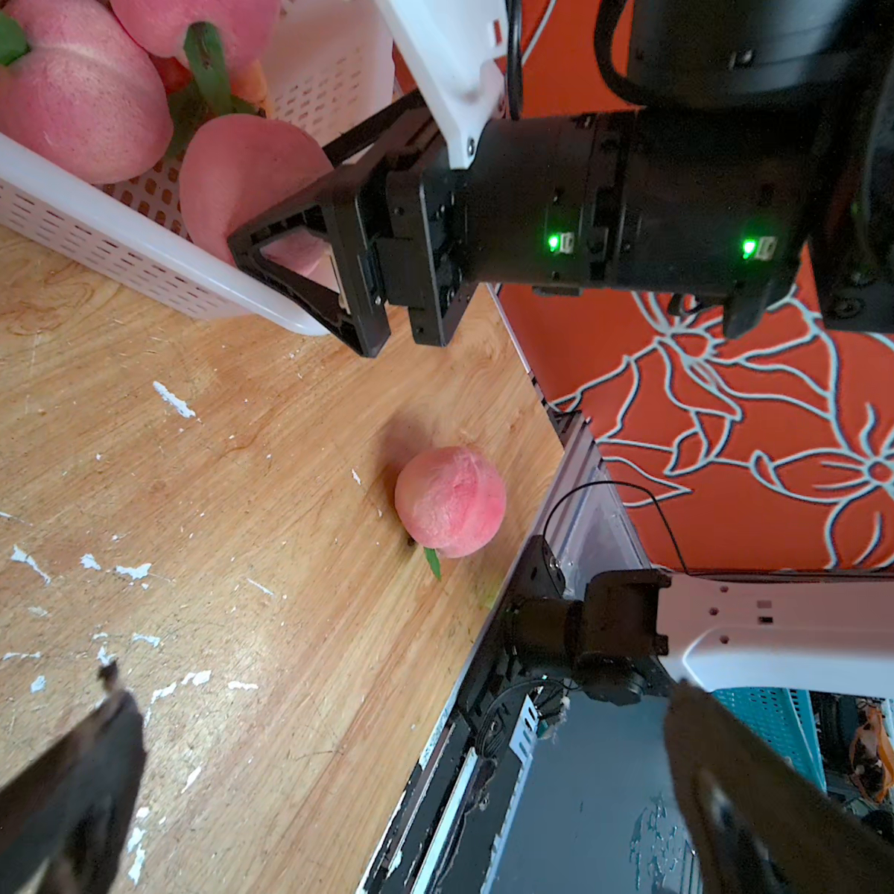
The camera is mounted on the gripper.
To fit around the peach at 451,486, the fingers should spread 7.8 centimetres.
For the peach at 451,486 versus the leaf at 0,39, the deeper object is the peach.
